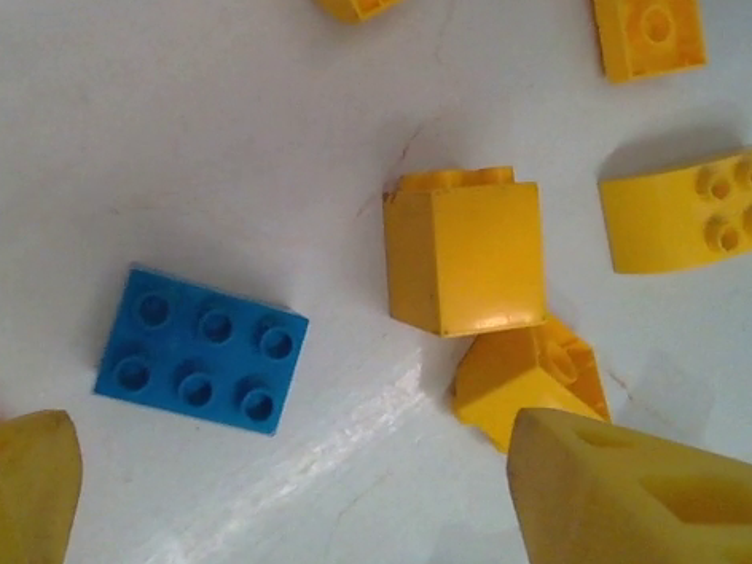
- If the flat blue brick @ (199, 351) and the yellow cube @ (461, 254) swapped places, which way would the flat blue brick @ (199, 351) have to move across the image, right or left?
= right
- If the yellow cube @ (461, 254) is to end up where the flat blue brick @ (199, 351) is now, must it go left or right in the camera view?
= left
